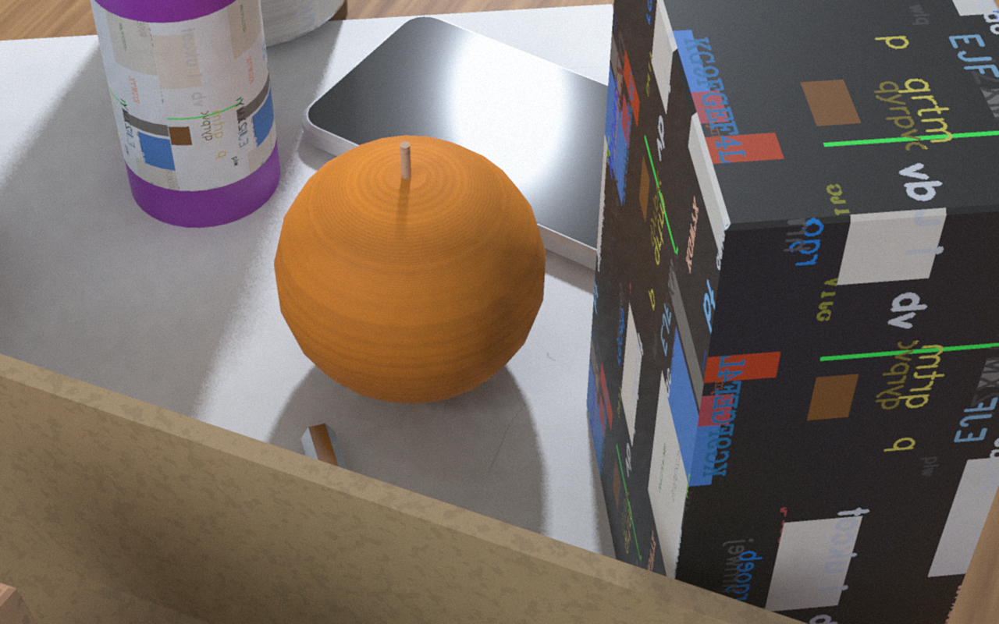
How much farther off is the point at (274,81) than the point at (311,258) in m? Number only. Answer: 0.133
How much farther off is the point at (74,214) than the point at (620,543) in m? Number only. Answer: 0.095
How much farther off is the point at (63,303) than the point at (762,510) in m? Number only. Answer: 0.156
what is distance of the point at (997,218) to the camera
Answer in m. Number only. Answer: 0.259
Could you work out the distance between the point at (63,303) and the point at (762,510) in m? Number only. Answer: 0.238
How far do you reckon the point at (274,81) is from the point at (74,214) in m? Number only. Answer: 0.084
